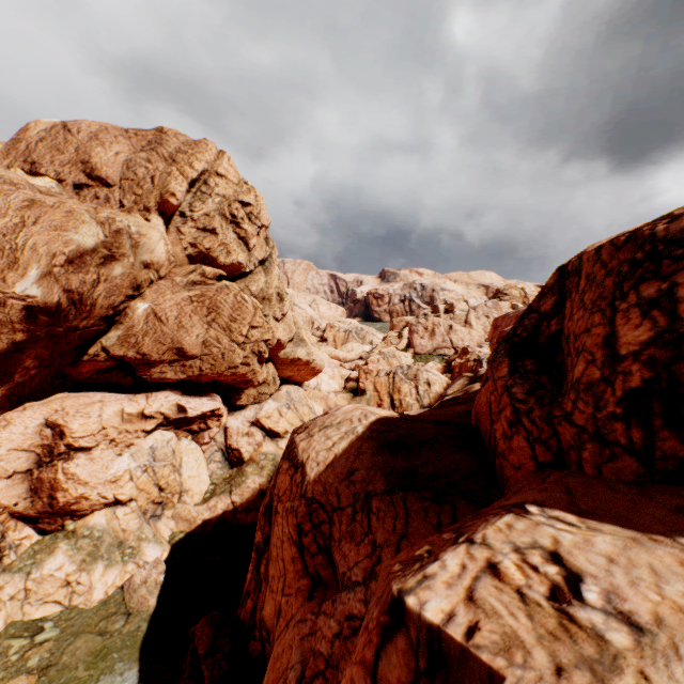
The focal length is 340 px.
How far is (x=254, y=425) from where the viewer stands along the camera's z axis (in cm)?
3497

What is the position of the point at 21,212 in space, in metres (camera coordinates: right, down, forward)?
(-17.33, -7.03, 18.52)

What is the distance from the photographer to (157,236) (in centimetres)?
2728

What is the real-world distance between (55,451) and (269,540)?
54.7ft

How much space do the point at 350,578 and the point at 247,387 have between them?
28645 millimetres

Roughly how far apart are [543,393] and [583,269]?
12.0 feet

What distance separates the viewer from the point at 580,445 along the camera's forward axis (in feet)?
24.8

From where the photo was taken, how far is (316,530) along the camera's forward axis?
42.0 feet

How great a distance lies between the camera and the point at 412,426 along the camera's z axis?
15719 millimetres

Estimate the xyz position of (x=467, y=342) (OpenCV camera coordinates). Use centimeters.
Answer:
(2093, 9, 5700)

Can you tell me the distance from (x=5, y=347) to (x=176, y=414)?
12.6 meters

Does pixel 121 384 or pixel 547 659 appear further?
pixel 121 384

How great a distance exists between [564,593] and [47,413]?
2950 centimetres

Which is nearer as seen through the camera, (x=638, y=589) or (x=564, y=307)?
(x=638, y=589)

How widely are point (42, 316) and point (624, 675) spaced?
25.9 meters

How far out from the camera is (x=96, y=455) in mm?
23781

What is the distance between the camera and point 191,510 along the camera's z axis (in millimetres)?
28203

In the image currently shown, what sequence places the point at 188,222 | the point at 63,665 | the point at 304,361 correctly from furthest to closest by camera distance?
the point at 304,361, the point at 188,222, the point at 63,665

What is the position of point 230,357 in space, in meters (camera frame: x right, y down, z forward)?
(-9.70, 1.35, 29.70)

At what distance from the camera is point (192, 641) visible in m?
18.3

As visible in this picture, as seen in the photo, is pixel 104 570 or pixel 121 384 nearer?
pixel 104 570

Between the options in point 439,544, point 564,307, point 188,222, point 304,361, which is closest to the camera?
point 439,544

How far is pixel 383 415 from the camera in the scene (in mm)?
16828
